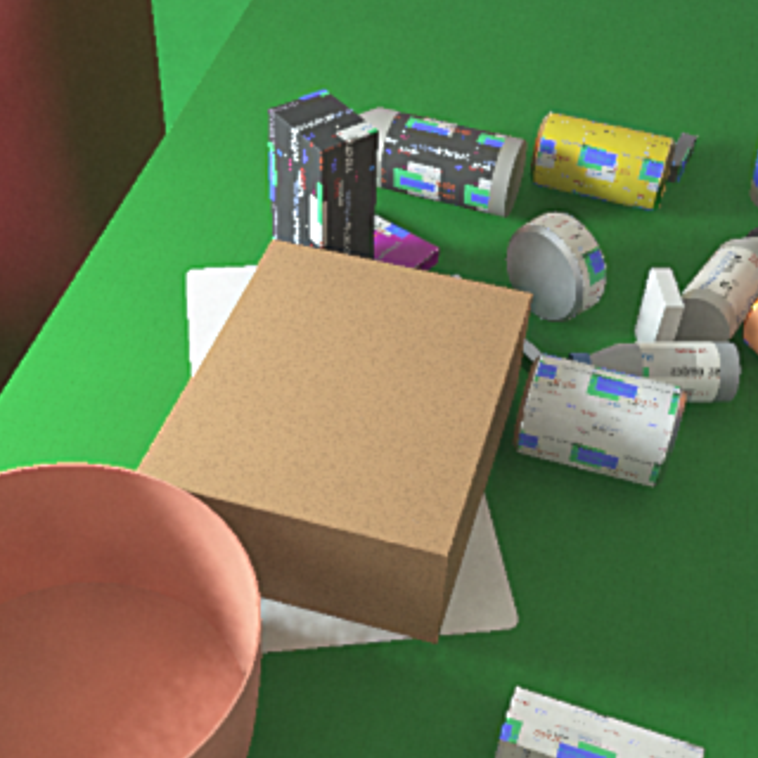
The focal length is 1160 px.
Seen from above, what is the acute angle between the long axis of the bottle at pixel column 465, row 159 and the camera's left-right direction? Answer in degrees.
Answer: ~20°
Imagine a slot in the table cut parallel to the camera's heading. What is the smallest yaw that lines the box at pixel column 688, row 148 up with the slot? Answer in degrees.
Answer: ~23°
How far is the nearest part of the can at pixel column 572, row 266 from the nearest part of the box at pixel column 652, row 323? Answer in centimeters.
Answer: ~3.3 cm
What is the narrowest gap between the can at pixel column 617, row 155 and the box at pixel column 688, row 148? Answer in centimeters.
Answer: ~1.4 cm
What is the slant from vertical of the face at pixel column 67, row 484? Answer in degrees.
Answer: ~2°
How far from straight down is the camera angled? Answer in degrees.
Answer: ~47°
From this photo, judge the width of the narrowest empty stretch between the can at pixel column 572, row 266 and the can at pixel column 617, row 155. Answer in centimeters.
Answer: ~11.9 cm
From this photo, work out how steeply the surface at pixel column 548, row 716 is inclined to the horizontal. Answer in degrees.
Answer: ~0°
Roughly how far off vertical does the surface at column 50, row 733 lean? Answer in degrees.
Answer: ~90°
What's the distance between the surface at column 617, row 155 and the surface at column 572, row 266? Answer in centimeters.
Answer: ~19.2 cm
